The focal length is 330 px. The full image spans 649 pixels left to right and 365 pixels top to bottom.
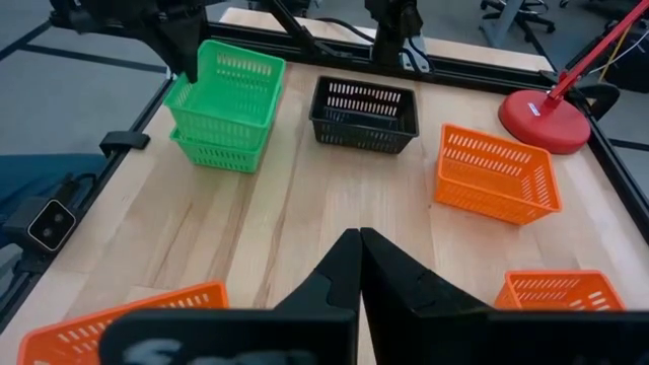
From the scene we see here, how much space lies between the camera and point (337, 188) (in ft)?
1.457

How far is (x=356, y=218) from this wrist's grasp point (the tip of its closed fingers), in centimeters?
30.9

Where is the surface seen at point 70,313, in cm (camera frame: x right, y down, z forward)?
(-24.6, 12.4, 31.3)

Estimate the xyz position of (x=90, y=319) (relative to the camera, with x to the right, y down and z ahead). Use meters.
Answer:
(-0.192, 0.110, 0.265)

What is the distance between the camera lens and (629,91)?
2.317 meters

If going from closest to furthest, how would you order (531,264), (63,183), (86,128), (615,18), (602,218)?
(63,183), (531,264), (602,218), (86,128), (615,18)

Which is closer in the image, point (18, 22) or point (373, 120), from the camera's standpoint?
point (373, 120)

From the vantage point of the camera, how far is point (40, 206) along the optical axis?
0.328 meters

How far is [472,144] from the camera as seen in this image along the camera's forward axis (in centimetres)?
47.0

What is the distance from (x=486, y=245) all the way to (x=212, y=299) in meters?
0.323

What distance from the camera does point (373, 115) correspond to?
0.545 metres

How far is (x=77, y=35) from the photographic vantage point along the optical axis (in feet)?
7.105

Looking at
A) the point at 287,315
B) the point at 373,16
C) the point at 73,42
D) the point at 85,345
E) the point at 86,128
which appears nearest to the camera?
the point at 287,315

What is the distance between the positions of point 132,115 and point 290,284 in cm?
174.0

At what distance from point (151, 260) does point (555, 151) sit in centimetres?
60.3

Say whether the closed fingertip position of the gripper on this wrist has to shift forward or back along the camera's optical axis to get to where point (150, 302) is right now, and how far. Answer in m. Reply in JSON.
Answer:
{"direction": "forward", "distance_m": 0.168}

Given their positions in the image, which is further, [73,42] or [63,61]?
[73,42]

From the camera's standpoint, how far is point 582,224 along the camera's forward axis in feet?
1.457

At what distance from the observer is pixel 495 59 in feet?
2.265

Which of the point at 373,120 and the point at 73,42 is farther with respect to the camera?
the point at 73,42

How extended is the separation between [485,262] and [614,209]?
0.240 meters

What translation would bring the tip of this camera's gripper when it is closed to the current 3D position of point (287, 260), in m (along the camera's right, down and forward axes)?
(-0.055, 0.066, 0.262)

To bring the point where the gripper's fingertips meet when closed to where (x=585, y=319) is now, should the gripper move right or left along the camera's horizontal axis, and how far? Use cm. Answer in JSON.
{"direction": "right", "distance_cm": 1.7}

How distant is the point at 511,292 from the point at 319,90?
14.38 inches

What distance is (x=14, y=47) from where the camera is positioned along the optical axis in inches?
79.04

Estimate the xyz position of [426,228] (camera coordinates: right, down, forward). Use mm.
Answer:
(126, 55, 416)

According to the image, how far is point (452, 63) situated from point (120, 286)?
65.5cm
